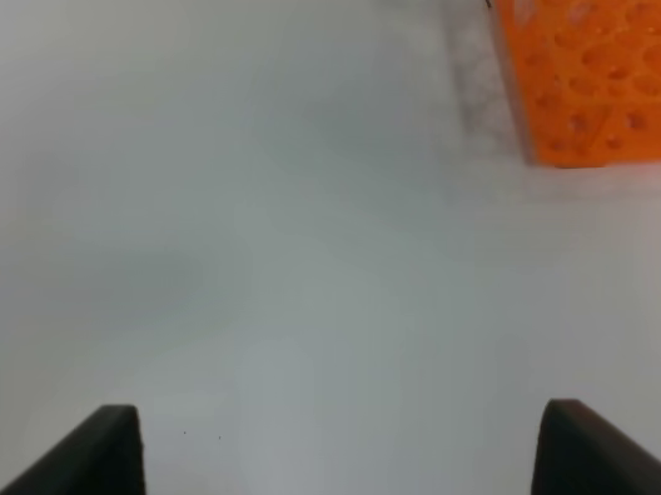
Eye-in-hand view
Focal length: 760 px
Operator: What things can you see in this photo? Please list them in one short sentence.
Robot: I can see an orange object with round holes, a pale grey surface, and two dark gripper fingertips.
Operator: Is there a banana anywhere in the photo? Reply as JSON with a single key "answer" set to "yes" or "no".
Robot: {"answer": "no"}
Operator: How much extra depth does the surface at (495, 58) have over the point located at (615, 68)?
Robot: 7.4 centimetres
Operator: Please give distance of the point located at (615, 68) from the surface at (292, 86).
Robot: 19.1 centimetres
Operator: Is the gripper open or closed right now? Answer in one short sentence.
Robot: The gripper is open, with its two fingers spread well apart.
